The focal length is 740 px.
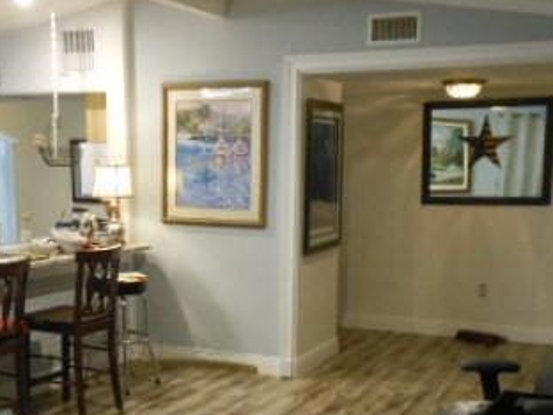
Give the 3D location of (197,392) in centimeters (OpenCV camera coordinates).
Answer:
(-52, 122, 474)

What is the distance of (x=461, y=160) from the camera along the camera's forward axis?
6.47 meters

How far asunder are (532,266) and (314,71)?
267 centimetres

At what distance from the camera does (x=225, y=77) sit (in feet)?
17.2

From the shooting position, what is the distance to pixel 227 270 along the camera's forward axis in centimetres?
532

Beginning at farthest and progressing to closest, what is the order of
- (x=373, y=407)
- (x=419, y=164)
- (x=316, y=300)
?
(x=419, y=164) > (x=316, y=300) > (x=373, y=407)

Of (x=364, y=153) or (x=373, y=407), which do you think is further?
(x=364, y=153)

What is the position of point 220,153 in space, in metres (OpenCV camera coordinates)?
(-0.40, -0.38, 5.26)

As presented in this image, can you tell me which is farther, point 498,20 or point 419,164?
point 419,164

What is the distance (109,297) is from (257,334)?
1.33 meters

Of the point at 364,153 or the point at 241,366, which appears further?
the point at 364,153

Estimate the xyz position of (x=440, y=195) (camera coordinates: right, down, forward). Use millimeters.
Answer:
(1409, -88, 6538)

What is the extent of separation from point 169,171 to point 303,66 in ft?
4.02

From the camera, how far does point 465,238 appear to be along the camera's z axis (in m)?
6.50

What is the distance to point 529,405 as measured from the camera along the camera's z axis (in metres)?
2.53

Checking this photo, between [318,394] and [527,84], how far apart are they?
3004 mm

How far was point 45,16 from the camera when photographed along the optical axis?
5.49 m

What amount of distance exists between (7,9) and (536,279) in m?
4.66

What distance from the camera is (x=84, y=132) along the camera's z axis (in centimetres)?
718

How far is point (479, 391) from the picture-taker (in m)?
4.93

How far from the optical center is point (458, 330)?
6.50m

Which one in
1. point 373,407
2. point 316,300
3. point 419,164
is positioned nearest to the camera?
point 373,407

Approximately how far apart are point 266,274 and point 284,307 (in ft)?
0.89
